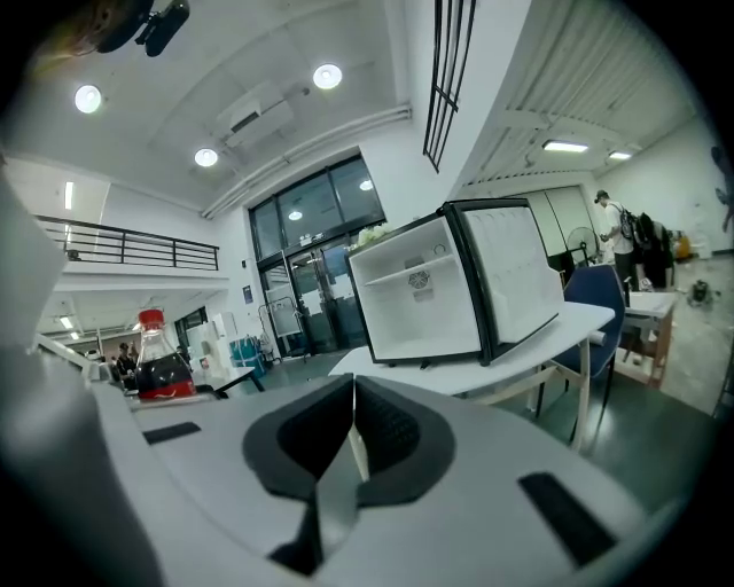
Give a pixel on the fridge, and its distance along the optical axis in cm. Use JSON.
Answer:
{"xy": [442, 288], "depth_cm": 70.6}

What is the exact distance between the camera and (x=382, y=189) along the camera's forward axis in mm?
3391

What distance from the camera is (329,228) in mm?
3883

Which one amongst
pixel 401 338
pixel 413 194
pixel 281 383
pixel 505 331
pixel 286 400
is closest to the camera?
pixel 286 400

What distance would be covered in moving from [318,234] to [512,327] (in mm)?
4089

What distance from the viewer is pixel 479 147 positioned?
167.4 centimetres

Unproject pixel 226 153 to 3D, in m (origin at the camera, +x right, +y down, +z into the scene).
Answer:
(-3.174, -3.263, 2.759)

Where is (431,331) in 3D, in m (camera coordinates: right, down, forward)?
(0.315, 0.180, 0.745)

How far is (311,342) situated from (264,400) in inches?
171.29

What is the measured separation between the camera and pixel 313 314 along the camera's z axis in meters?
4.05

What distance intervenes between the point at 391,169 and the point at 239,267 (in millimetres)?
4472

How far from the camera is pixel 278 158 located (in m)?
3.30

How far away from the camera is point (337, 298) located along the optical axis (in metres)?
3.95

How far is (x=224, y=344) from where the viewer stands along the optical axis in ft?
11.44

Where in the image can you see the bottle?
(159, 362)

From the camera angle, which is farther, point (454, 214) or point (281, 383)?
point (281, 383)

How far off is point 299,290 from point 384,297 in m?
3.69

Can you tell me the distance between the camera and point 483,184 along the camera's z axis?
3.08m

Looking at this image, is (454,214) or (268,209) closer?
(454,214)
